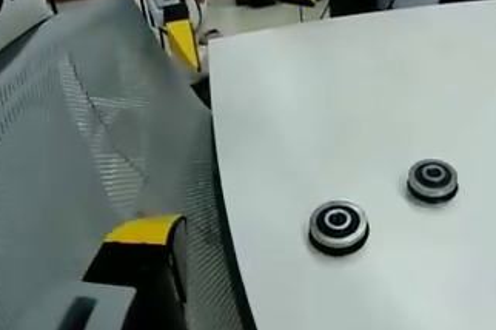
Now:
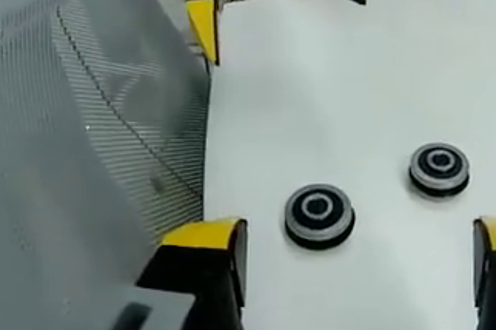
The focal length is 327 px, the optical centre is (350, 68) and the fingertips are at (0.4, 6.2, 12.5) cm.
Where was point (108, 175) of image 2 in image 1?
[115, 206]
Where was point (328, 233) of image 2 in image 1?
[348, 241]
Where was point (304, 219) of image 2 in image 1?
[327, 230]
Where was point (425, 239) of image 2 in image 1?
[426, 242]
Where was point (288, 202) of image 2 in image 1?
[312, 217]
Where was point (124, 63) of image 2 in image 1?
[133, 100]
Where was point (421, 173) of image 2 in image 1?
[418, 184]
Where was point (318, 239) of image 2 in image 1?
[340, 247]
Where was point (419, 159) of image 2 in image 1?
[416, 173]
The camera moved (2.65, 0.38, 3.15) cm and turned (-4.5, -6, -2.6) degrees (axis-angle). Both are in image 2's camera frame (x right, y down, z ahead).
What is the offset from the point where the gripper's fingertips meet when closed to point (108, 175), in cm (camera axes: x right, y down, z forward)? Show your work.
Match in image 1: (115, 206)
Lens distortion: too large to triangulate
Depth: about 16.7 cm
Right of the camera: about -16.3 cm
Down from the camera: about 7.2 cm
Offset = (right, down, depth) - fingertips = (-16.3, 7.2, 16.7) - (0.4, 6.2, 12.5) = (-16.7, 1.0, 4.2) cm
Between the fingers? no
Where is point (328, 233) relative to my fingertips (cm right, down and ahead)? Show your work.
Match in image 1: (348, 241)
Lens distortion: large, but it mostly cancels out here
Without the rotation = (348, 241) rotated by (4.5, 6, 2.6) degrees = (375, 210)
Disparity in x = 375 - 328 = 47 px
Pixels from centre = 375 - 350 = 25 px
Depth = (focal length * move right - pixels from centre * move ahead) / disparity = (327 * 2.65 - 25 * 3.15) / 47 = (866.55 - 78.75) / 47 = 787.8 / 47 = 16.8 cm
Right of the camera: about -1.2 cm
Down from the camera: about 9.3 cm
Offset = (right, down, depth) - fingertips = (-1.2, 9.3, 16.8) - (0.4, 6.2, 12.5) = (-1.6, 3.1, 4.3) cm
Between the fingers? no
